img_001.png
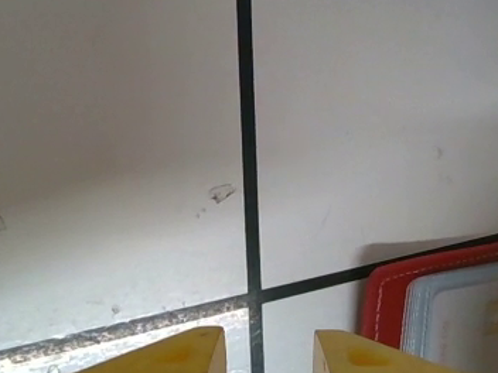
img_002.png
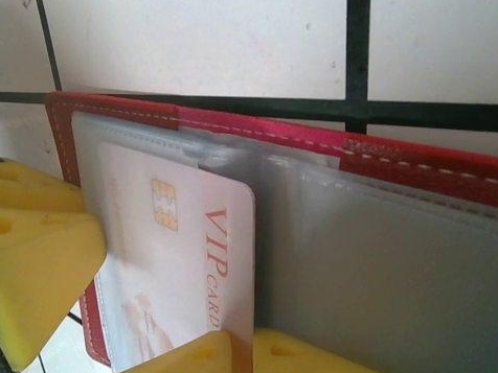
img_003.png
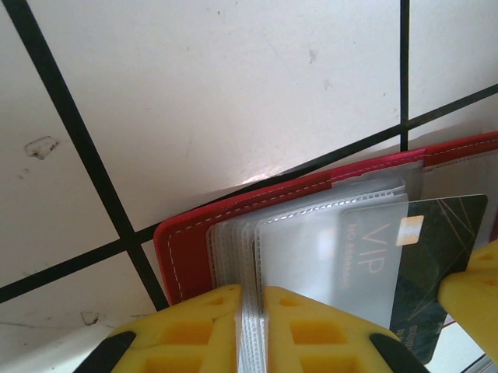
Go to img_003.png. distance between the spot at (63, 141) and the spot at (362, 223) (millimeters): 85
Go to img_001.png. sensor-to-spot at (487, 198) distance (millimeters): 182
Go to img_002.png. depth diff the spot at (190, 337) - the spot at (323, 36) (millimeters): 31
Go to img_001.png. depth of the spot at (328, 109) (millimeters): 150
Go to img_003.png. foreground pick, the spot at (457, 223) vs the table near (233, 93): table near (233, 93)
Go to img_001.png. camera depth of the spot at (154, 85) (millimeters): 128
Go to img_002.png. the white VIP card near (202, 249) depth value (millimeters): 90
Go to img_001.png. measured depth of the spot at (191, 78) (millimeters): 132
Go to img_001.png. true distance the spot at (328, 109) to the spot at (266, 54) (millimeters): 24
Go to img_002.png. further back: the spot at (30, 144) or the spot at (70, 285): spot at (30, 144)
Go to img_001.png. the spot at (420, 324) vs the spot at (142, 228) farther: spot at (420, 324)
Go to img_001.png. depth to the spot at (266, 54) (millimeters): 139
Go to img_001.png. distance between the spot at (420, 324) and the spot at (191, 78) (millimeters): 98
